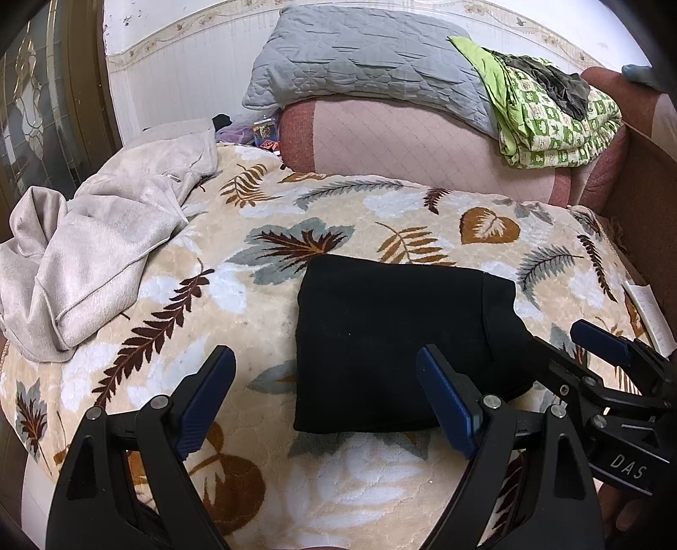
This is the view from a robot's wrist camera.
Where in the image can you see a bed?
(x=381, y=486)
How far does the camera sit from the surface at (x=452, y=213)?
It's roughly 41.0 centimetres from the lens.
